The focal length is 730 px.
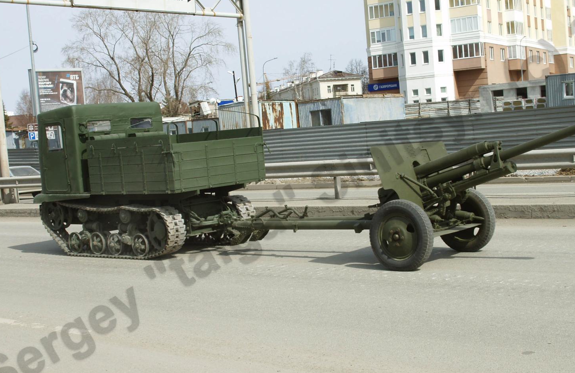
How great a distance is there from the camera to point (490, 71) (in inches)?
2855

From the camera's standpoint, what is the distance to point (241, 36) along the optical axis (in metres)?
26.3

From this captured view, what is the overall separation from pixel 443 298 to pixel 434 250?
2611 millimetres

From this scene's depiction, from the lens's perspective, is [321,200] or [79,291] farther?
[321,200]

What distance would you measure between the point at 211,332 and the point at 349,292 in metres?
1.72

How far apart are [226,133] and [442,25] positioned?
65688mm

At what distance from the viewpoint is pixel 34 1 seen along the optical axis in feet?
69.0

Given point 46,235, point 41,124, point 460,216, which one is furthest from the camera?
point 46,235

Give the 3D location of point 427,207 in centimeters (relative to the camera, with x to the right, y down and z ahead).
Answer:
(166, 25, 852)

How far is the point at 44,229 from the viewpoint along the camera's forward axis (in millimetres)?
16373

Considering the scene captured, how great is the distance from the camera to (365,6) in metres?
77.5

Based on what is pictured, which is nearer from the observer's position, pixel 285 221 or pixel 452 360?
pixel 452 360

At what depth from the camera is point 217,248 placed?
11330 mm

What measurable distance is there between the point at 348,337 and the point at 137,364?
1711 mm

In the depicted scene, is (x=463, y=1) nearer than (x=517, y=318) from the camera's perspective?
No

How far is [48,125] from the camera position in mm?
11706

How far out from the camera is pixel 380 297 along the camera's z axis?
7272 mm

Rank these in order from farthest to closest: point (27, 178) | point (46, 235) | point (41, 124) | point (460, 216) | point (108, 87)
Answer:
point (108, 87)
point (27, 178)
point (46, 235)
point (41, 124)
point (460, 216)

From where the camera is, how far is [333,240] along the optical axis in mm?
11241

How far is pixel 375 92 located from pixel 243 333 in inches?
2866

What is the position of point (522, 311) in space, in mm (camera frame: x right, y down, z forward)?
(2083, 1105, 6323)

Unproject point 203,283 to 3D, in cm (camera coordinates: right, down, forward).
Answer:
(-100, 117, 881)

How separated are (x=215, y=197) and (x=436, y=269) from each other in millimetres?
4130
